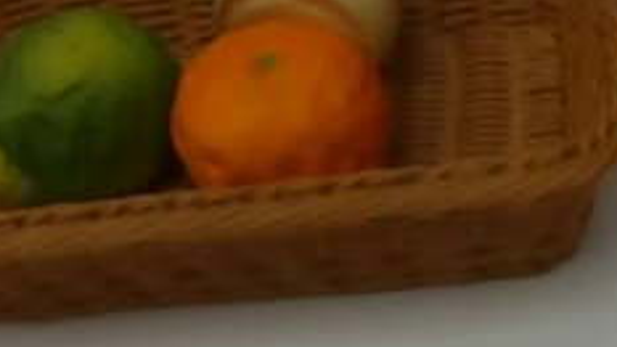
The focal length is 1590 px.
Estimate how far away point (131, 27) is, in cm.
56.6
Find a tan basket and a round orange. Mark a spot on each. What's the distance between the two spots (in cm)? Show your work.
Tan basket: at (520, 75), depth ≈ 62.3 cm
Round orange: at (279, 101), depth ≈ 53.0 cm
Difference across the image ≈ 8.4 cm
Depth difference = 62.3 − 53.0 = 9.3 cm
Total distance = √(difference across the image² + depth difference²) = √(8.4² + 9.3²) = 12.5 cm
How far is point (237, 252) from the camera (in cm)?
51.9
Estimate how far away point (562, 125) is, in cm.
59.3
